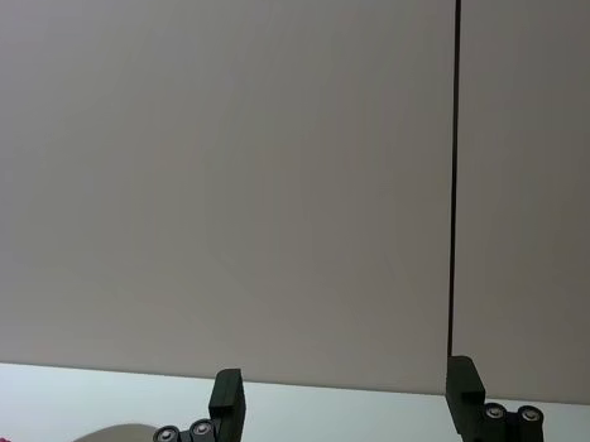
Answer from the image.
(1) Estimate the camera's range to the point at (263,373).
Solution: That's 56.5 cm.
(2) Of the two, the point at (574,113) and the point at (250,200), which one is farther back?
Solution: It's the point at (250,200).
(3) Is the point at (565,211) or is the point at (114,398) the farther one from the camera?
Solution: That would be the point at (114,398).
